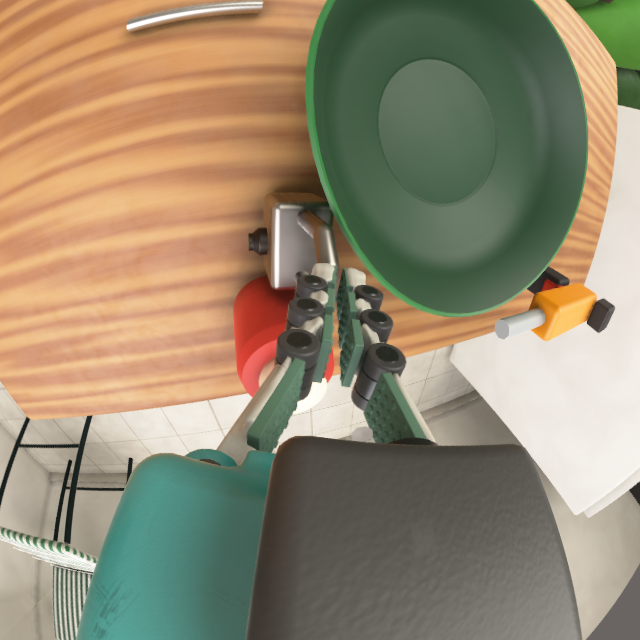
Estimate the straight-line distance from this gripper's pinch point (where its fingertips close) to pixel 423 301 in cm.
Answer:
17.0

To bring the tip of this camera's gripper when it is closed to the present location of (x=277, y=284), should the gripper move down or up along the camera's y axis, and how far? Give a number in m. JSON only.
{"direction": "up", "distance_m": 0.022}

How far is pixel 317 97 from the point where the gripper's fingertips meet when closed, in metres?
0.157

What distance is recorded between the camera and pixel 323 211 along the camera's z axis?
241 mm

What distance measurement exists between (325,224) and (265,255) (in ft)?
0.398

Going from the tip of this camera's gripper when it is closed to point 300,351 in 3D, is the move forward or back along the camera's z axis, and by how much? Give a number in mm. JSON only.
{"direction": "back", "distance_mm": 61}

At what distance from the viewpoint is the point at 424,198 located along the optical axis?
0.333 metres

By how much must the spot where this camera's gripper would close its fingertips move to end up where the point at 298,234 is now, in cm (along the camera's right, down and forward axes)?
(-2.8, -6.6, 9.7)

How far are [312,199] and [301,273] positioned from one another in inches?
2.82

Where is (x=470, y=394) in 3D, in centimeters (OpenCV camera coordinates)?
(144.4, 71.5, 235.2)

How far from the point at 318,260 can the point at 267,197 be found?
125 mm

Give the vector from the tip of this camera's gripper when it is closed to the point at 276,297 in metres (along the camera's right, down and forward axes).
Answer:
(-0.054, -0.011, 0.137)

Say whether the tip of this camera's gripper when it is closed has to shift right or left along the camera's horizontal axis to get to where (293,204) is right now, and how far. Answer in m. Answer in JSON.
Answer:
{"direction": "left", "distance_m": 0.032}

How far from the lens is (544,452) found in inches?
41.92

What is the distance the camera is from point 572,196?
27.8 cm

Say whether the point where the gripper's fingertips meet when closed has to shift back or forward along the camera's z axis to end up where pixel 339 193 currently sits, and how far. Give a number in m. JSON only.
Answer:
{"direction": "forward", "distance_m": 0.079}

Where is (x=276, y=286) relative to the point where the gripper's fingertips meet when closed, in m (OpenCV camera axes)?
(-0.051, -0.021, 0.120)

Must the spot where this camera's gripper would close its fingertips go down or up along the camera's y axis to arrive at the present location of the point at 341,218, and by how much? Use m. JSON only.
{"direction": "up", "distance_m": 0.065}

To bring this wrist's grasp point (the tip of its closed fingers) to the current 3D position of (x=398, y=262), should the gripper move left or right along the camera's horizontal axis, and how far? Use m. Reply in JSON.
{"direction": "right", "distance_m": 0.080}

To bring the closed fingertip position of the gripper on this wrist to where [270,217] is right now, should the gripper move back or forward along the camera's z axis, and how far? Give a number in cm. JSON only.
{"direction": "forward", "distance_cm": 8.9}
